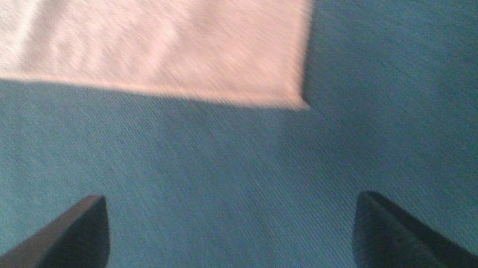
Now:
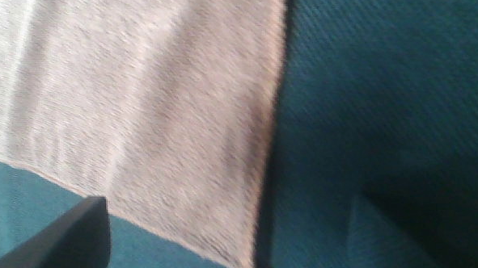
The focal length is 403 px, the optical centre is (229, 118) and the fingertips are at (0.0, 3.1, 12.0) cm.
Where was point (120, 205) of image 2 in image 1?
[168, 80]
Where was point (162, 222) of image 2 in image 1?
[213, 82]
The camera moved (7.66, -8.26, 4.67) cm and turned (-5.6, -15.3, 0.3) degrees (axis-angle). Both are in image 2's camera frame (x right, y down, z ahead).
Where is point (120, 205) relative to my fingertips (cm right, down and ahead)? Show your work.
In image 1: (168, 80)
Lens distortion: small
With the camera's turn undone = (168, 80) rotated by (5.6, 15.3, -0.3) degrees = (276, 40)
Disparity in y = 40 - 205 = -165 px
Pixels from centre = 40 - 118 = -78 px
Depth = (focal length × move down - pixels from centre × move ahead) / disparity = (403 × (-8.26) - (-78) × 4.67) / (-165) = (-3328.78 - (-364.26)) / (-165) = -2964.52 / (-165) = 18.0 cm
Right of the camera = (x - centre x) × depth / focal length = (120 - 229) × 18.0 / 403 = -4.9 cm
Down from the camera = (y - centre y) × depth / focal length = (205 - 118) × 18.0 / 403 = 3.9 cm
From the fingertips = (right, down, depth) - fingertips = (-4.9, 3.9, 18.0) - (0.0, 3.1, 12.0) = (-4.9, 0.8, 6.0) cm
Between the fingers? no
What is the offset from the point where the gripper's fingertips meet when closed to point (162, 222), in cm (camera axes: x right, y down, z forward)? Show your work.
In image 1: (213, 82)
Lens distortion: small
With the camera's turn undone = (213, 82) rotated by (5.6, 15.3, -0.3) degrees = (323, 40)
Disparity in y = 40 - 222 = -182 px
Pixels from centre = 40 - 118 = -78 px
Depth = (focal length × move down - pixels from centre × move ahead) / disparity = (403 × (-8.26) - (-78) × 4.67) / (-182) = (-3328.78 - (-364.26)) / (-182) = -2964.52 / (-182) = 16.3 cm
Right of the camera = (x - centre x) × depth / focal length = (162 - 229) × 16.3 / 403 = -2.7 cm
Down from the camera = (y - centre y) × depth / focal length = (222 - 118) × 16.3 / 403 = 4.2 cm
From the fingertips = (right, down, depth) - fingertips = (-2.7, 4.2, 16.3) - (0.0, 3.1, 12.0) = (-2.7, 1.1, 4.3) cm
Between the fingers? no
